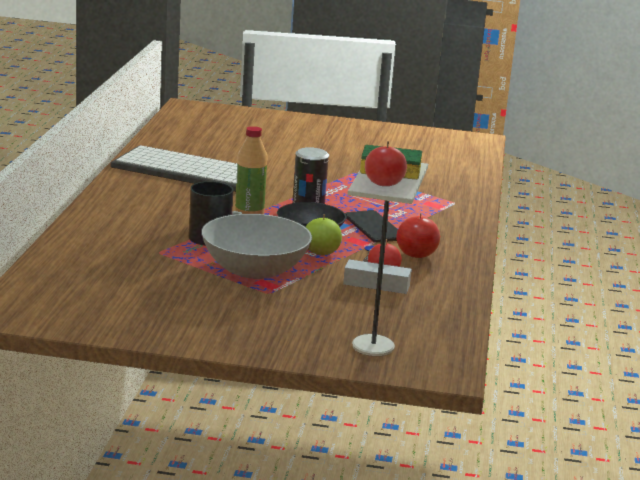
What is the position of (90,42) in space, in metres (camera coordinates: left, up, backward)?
(0.726, 0.625, -4.269)

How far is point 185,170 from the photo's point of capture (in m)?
2.828

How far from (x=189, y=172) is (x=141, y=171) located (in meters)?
0.105

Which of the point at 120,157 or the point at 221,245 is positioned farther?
the point at 120,157

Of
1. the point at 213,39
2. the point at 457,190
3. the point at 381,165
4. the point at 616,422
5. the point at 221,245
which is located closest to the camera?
the point at 381,165

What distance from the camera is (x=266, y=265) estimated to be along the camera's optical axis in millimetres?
2320

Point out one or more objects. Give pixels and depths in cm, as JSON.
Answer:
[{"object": "can", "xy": [310, 175], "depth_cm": 265.0}, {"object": "bowl", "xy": [257, 241], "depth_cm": 247.5}]

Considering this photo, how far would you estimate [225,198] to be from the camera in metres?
2.477

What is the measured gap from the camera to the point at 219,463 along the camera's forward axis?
10.619 ft

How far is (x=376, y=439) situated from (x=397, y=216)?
87.4 cm

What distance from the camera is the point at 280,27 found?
646.8cm

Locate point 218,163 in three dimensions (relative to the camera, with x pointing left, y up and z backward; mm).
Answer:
(217, 164, -2885)

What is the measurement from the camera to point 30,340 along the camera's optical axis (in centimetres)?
211.1

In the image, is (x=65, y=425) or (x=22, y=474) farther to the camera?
(x=65, y=425)

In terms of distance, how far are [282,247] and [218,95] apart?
3753 millimetres

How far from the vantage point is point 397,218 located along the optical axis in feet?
8.866

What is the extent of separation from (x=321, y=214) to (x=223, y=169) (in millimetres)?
312

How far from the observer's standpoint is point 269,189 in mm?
2807
